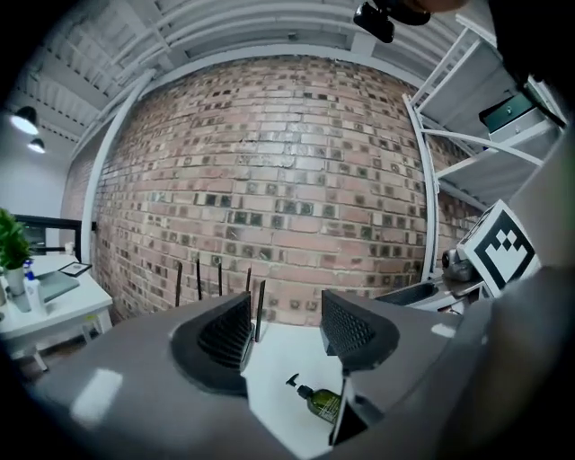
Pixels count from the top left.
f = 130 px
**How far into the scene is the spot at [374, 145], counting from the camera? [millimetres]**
About 484 mm

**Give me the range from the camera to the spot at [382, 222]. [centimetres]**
About 46.5 cm

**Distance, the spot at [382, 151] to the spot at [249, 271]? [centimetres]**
About 72.6 cm

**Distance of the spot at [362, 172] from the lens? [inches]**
About 18.9 in

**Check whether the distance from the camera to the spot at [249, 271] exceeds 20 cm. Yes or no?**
Yes

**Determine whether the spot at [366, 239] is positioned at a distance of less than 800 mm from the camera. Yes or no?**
Yes

